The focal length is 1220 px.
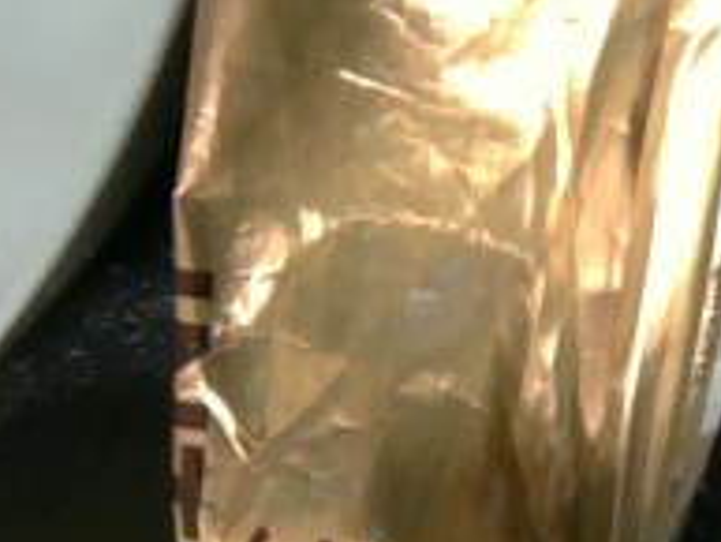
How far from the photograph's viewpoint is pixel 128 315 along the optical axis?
12.1cm

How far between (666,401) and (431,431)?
0.017 meters

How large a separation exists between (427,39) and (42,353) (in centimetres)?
5.8

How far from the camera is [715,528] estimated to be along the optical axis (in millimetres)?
96

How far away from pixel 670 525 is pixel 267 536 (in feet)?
0.097

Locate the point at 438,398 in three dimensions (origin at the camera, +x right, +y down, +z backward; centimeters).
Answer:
(0.6, 0.9, -8.7)

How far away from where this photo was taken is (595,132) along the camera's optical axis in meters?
0.084

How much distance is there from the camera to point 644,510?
3.39 inches

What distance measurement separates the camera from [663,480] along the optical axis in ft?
0.282

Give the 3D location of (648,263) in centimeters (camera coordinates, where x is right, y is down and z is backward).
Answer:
(2.0, -0.1, -8.4)

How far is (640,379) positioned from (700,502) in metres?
0.018

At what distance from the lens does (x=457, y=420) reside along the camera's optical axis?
87 millimetres

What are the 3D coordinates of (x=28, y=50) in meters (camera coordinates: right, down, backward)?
(-0.029, -0.020, -0.119)

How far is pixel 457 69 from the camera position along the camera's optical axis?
0.086 metres

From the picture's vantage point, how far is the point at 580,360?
8.5 cm

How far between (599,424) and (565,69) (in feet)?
0.083

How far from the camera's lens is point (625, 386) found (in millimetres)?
85
